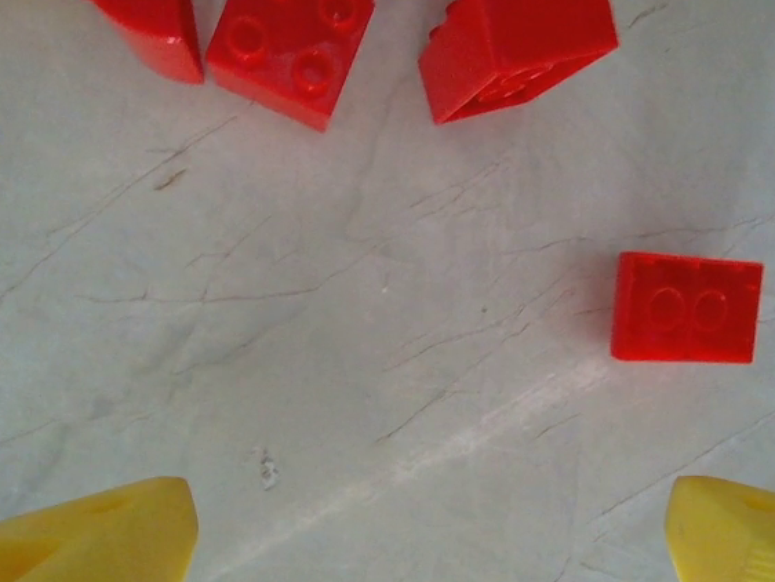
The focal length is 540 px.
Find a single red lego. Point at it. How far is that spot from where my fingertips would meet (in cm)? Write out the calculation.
Where the fingertips would meet: at (431, 506), depth ≈ 9.3 cm
Single red lego: at (686, 308), depth ≈ 16.2 cm
Ahead = object depth − fingertip depth = 16.2 − 9.3 = 6.9 cm
Right of the fingertips ≈ 7.7 cm
Down from the fingertips ≈ -3.3 cm
Total distance = √(ahead² + right² + down²) = √(6.9² + 7.7² + (-3.3)²) = 10.9 cm
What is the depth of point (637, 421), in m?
0.186
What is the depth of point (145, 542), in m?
0.078
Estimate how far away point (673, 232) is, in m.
0.183
